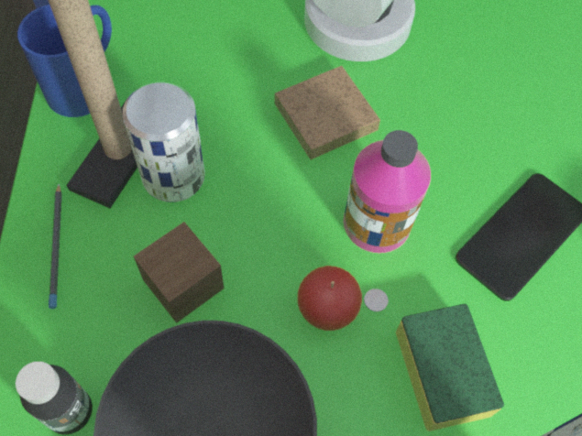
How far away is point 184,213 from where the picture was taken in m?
0.733

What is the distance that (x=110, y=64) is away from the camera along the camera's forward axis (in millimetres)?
820

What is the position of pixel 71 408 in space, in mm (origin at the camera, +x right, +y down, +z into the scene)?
(-180, 156, 580)

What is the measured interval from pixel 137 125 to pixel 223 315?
197 mm

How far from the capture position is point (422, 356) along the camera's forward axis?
2.064ft

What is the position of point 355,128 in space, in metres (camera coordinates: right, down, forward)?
(0.068, -0.095, 0.762)

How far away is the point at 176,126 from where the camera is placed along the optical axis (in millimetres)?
636

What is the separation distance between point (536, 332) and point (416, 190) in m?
0.191

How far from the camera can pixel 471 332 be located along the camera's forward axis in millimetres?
641

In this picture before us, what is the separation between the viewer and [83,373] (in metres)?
0.653

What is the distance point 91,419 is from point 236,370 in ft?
0.446

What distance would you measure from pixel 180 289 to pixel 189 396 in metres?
0.097

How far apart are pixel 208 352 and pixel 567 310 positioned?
0.348m

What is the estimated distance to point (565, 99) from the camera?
815mm

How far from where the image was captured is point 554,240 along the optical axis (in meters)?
0.722

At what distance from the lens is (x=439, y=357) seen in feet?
2.065

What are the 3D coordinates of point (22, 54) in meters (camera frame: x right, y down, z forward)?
(-0.537, -0.327, 1.414)
